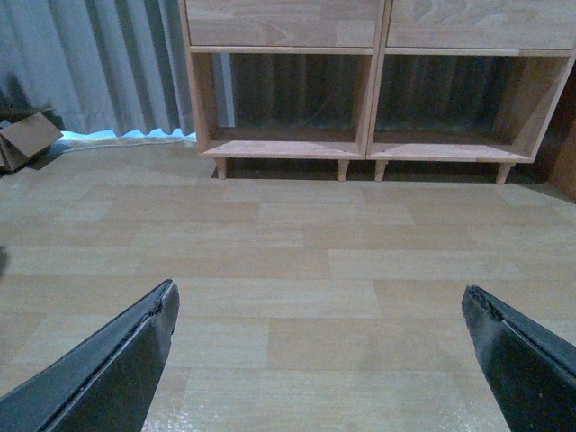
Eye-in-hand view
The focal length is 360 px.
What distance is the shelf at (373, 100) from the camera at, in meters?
about 1.203 m
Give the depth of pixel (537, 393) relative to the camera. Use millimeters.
about 75 mm
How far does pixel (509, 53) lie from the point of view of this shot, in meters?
about 1.082 m
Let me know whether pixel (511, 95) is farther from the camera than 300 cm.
no
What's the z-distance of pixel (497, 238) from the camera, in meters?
about 1.038 m
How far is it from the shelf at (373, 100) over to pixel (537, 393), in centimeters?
about 123.3 cm
